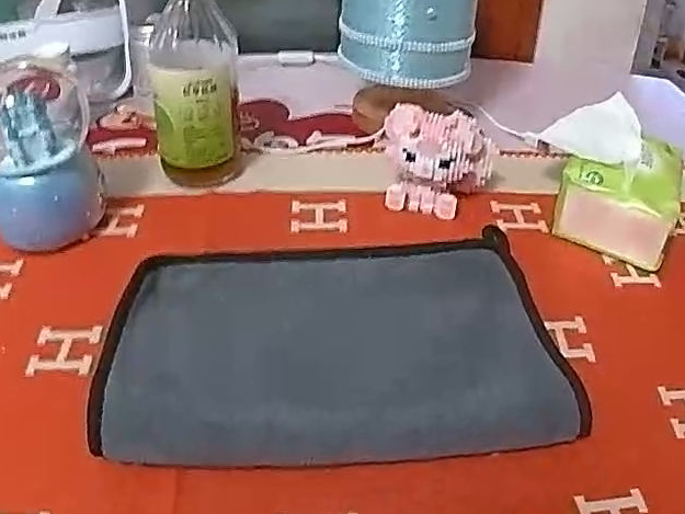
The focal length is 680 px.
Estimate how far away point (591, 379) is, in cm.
42.7
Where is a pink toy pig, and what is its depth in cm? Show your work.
Position in the image: (438, 152)
Edges: (432, 217), (436, 110)
Span in pixels = sqrt((436 - 432)^2 + (217 - 110)^2) = 107 px
Physical span: about 8.9 cm
Distance from the camera = focal length * physical span / span in pixels = 680 * 8.9 / 107 = 56.6 cm
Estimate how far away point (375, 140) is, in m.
0.643
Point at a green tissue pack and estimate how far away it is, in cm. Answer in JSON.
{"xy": [619, 191], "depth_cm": 48.4}
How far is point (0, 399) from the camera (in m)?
0.410
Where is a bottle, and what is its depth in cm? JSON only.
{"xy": [197, 81], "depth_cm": 50.1}
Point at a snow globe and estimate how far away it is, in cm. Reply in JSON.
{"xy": [38, 169], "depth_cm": 47.1}
